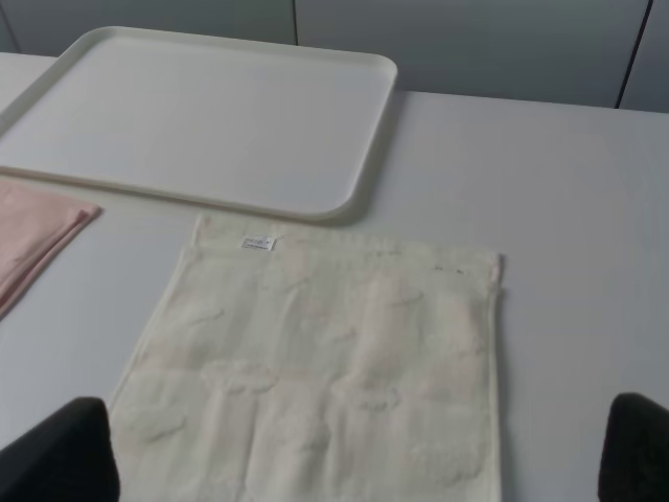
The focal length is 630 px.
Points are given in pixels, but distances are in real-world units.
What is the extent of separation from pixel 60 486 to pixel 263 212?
428mm

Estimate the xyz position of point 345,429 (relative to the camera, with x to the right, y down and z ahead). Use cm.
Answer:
(0.8, 10.5, 38.0)

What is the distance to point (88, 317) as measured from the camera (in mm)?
452

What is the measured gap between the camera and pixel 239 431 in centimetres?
38.1

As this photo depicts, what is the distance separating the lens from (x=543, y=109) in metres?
0.596

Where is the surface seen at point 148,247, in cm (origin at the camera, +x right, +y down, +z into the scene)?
(-14.4, -0.6, 49.7)

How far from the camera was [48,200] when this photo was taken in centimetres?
53.5

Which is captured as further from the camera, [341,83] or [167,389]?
[341,83]

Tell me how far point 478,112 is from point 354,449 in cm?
35.9

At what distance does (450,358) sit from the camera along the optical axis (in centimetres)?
41.2

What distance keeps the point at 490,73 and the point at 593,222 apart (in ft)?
0.955

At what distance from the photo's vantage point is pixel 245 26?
2.456 ft

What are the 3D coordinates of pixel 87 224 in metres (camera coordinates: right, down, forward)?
(-0.200, -0.025, 0.517)

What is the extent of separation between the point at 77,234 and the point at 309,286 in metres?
0.198

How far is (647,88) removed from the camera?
696 mm

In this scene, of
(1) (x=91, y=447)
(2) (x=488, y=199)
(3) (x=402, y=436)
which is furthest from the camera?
(2) (x=488, y=199)

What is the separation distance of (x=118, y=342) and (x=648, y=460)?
39.2 centimetres

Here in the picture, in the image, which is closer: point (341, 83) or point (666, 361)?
point (666, 361)

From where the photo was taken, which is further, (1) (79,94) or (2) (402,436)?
(1) (79,94)

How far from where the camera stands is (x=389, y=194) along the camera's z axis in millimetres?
527

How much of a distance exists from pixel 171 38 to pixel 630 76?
1.656 ft

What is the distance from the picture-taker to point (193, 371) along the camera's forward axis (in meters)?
0.413

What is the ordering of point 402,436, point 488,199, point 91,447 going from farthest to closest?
point 488,199 > point 402,436 > point 91,447
